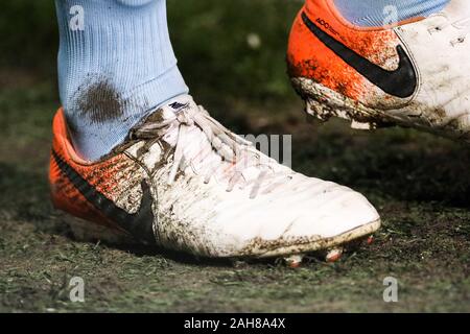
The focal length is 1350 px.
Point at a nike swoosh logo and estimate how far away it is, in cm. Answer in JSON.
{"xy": [371, 70], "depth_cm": 115.6}
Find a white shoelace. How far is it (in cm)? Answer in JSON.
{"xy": [218, 143], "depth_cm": 109.9}
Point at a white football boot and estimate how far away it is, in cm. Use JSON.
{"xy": [207, 190], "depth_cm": 107.4}
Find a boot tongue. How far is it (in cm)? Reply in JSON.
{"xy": [170, 114], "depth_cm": 110.8}
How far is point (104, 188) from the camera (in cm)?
111.4
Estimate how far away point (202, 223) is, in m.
1.06
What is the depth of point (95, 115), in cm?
112.5
